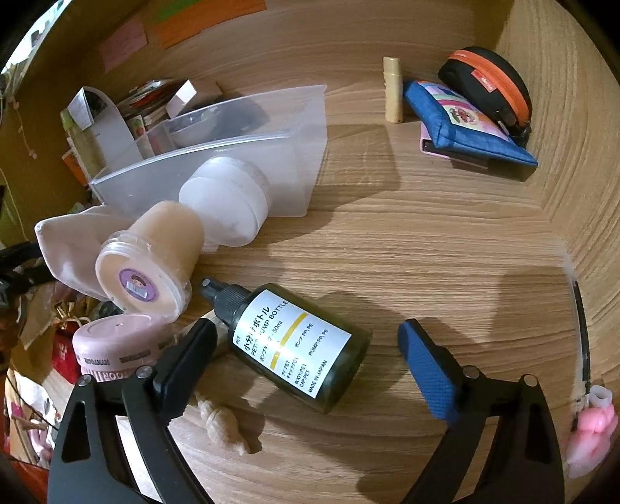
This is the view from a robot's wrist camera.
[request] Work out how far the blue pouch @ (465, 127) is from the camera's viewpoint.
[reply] ~16 cm
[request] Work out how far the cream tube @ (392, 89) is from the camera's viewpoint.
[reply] ~25 cm
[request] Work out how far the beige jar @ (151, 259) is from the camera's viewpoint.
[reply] ~11 cm
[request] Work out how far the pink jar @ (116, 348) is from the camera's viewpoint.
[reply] ~7 cm
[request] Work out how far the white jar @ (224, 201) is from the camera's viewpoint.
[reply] ~15 cm
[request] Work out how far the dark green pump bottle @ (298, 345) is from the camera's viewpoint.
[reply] ~8 cm
